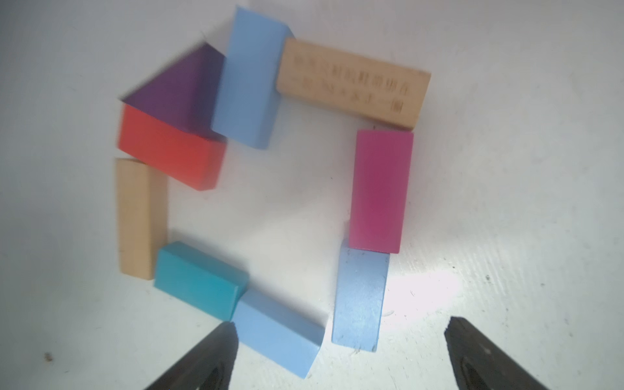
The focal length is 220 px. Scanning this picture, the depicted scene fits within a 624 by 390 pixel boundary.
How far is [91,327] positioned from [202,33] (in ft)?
0.728

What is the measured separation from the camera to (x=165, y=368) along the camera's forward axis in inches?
6.72

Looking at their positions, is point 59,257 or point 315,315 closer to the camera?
point 315,315

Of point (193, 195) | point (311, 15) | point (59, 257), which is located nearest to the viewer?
point (311, 15)

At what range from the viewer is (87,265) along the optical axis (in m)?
0.164

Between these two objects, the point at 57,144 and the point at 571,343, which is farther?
the point at 57,144

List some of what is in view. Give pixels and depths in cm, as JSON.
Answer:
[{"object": "heart", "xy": [379, 192], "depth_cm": 10.6}]

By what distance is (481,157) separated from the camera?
11.2 cm

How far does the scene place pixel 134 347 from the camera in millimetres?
171

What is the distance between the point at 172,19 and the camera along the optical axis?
12.6 centimetres

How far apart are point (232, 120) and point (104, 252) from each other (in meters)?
0.143

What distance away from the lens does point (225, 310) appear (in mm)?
136

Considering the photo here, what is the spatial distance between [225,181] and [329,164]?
67 mm

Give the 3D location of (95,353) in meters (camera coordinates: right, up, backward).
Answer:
(-0.180, -0.118, -0.179)

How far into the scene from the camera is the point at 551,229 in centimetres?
11.2

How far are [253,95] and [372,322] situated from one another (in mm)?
132

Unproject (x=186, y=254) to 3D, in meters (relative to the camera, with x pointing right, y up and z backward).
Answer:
(-0.082, -0.034, -0.140)

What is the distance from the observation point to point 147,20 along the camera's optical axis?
128 millimetres
